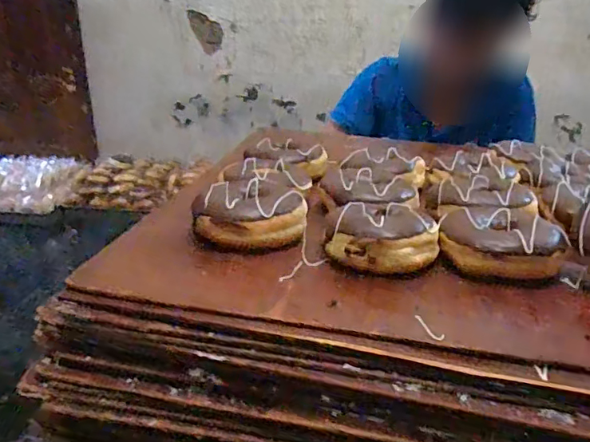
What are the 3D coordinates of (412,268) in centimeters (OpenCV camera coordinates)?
(9.1, 3.7, 39.8)

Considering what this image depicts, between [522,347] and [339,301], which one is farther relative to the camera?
[339,301]

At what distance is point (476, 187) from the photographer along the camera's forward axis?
53.8cm

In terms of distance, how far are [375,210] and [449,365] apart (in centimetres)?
17.1

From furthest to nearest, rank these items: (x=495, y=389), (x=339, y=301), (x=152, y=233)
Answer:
(x=152, y=233) > (x=339, y=301) > (x=495, y=389)

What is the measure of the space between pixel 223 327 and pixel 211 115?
2.06 metres

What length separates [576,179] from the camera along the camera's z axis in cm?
56.6

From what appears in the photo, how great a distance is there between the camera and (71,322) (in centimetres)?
36.3

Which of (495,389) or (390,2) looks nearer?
(495,389)

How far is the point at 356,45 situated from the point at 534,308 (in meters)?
1.91

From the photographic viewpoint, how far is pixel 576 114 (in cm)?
209.0

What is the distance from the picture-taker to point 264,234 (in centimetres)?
41.7

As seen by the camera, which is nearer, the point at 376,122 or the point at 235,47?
the point at 376,122

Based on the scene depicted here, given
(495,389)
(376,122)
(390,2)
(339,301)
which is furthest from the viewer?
(390,2)

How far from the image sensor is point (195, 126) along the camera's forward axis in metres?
2.33

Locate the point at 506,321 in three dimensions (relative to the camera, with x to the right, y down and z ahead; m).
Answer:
(0.147, 0.070, 0.355)

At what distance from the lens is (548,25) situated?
197.9cm

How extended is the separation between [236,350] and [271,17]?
6.681 ft

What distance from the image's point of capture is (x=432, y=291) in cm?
38.7

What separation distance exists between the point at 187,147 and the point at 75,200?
55.5cm

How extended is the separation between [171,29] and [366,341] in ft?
7.17

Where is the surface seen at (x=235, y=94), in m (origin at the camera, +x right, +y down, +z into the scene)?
(-0.261, -0.551, 2.232)

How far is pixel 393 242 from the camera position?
39.2cm
